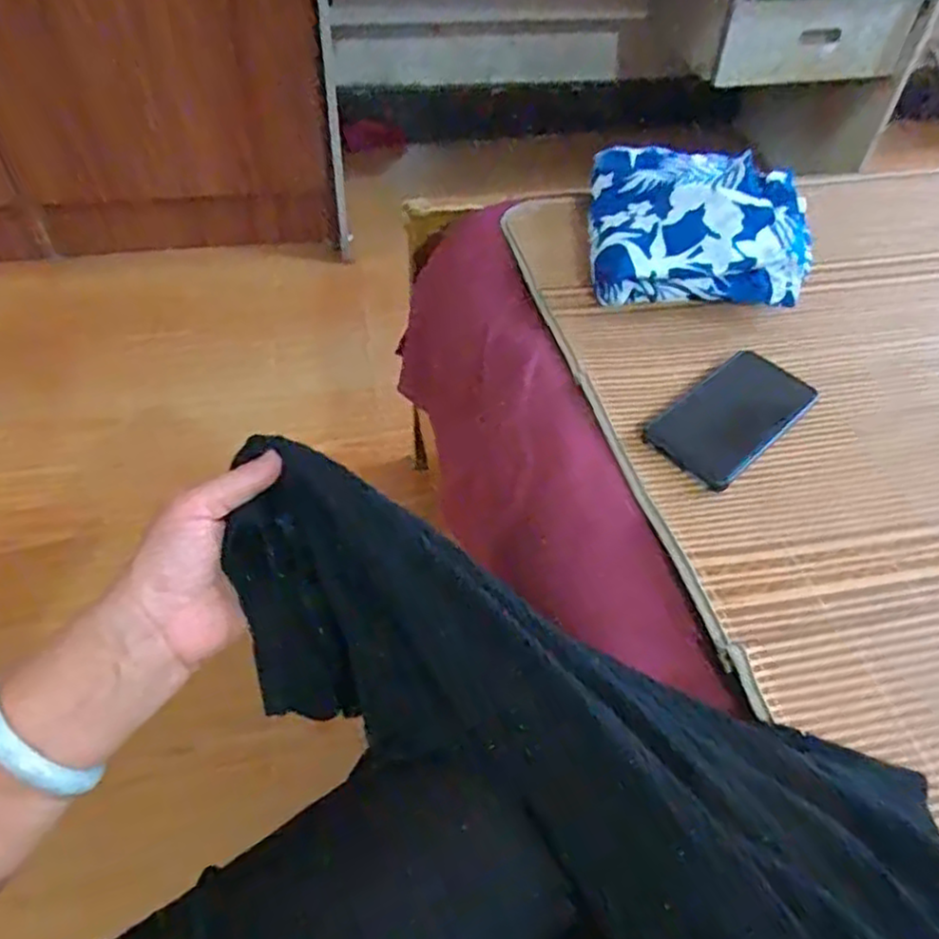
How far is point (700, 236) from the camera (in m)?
0.675
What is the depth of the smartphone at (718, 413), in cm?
58.4
